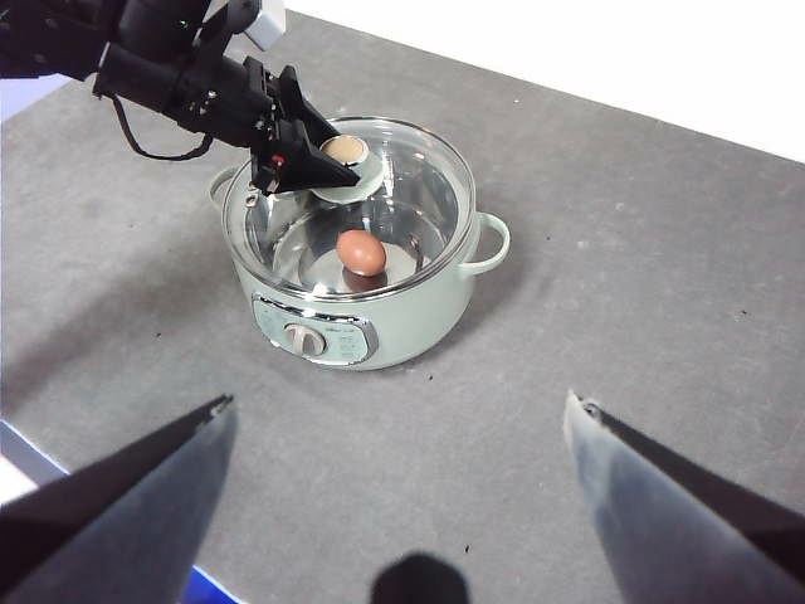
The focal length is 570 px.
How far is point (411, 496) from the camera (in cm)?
50.7
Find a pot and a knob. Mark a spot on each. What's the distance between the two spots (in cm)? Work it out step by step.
Pot: pixel (336, 317), depth ≈ 48.6 cm
Knob: pixel (306, 340), depth ≈ 50.1 cm
Gap in the image plane ≈ 3.5 cm
Depth gap = 50.1 - 48.6 = 1.5 cm
Total distance = √(gap in the image plane² + depth gap²) = √(3.5² + 1.5²) = 3.8 cm
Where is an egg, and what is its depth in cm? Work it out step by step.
Location: (361, 252)
Opposite edges: (337, 252), (385, 252)
Size in pixels = 385 - 337 = 48 px
True size ≈ 4.8 cm
Depth = focal length · true size / size in pixels = 570 · 4.8 / 48 = 57.0 cm
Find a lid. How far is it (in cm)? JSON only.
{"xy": [418, 210], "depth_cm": 61.2}
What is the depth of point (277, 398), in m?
0.57
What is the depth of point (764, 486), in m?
0.50
